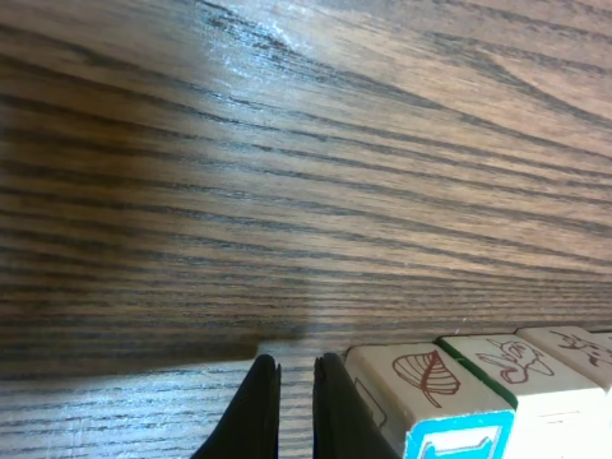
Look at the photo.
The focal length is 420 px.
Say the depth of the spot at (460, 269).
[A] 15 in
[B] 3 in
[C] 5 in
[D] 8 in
[C]
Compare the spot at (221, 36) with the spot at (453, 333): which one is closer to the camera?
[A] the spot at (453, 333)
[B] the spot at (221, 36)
[B]
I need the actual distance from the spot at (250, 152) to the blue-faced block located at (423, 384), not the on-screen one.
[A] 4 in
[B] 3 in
[B]
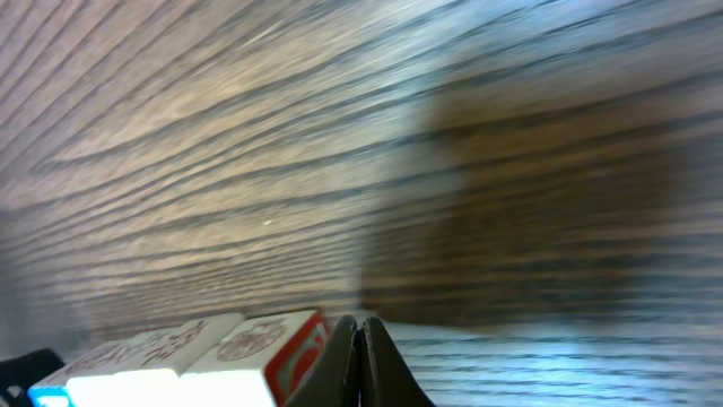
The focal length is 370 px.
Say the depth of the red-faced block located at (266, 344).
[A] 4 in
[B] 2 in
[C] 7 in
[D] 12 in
[A]
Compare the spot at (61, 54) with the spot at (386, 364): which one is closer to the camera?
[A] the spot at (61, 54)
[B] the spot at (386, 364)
[B]
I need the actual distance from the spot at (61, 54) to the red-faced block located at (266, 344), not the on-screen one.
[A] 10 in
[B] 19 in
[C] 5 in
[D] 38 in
[C]
